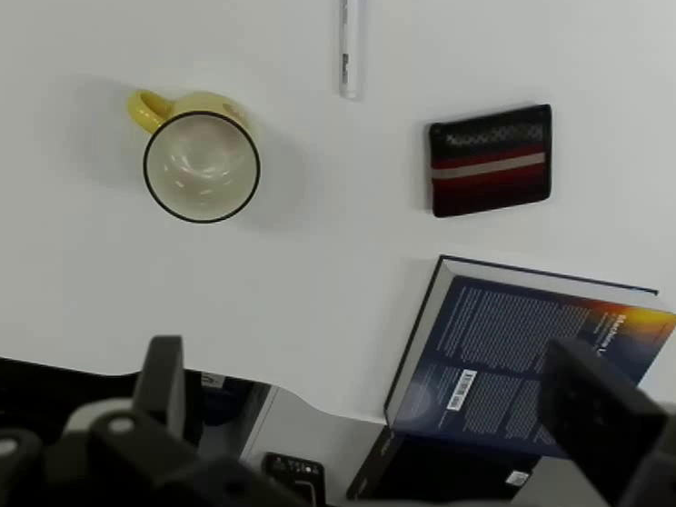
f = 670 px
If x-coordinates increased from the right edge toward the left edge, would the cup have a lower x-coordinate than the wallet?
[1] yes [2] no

2

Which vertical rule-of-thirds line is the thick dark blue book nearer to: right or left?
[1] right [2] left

1

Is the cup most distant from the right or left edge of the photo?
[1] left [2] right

2

